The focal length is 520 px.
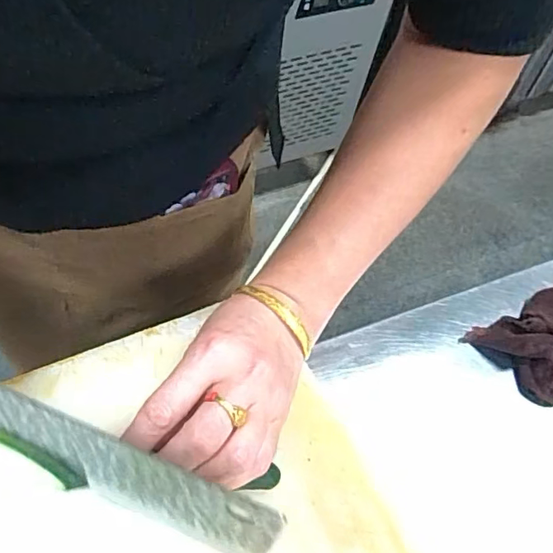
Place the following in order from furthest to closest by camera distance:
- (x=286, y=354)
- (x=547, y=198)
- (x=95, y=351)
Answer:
(x=547, y=198), (x=95, y=351), (x=286, y=354)

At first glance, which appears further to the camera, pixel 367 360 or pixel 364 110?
pixel 367 360

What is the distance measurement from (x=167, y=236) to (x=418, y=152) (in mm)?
200

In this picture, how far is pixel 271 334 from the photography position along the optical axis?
0.29 m

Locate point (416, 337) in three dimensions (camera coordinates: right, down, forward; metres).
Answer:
(0.103, 0.047, 0.401)

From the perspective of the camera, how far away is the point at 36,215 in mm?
335

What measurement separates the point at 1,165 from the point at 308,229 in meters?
0.19

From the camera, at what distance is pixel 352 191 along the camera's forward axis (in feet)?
1.05

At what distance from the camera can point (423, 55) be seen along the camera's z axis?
1.064 ft

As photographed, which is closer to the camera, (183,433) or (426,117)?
(183,433)

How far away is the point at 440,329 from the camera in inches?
15.94

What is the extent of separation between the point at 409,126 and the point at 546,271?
0.22m

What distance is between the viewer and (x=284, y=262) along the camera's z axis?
0.32 m

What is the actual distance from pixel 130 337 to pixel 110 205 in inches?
3.65

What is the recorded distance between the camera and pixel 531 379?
0.38 m

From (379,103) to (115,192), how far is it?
0.18 meters

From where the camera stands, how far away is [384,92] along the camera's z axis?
330 mm

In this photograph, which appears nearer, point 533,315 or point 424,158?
point 424,158

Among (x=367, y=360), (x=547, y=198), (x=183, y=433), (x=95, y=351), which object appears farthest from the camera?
(x=547, y=198)

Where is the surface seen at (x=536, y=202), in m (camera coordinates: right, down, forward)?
(0.761, -0.214, 1.661)

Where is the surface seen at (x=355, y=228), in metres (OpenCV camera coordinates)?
(0.045, -0.028, 0.320)

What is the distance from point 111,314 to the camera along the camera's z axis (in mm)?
521
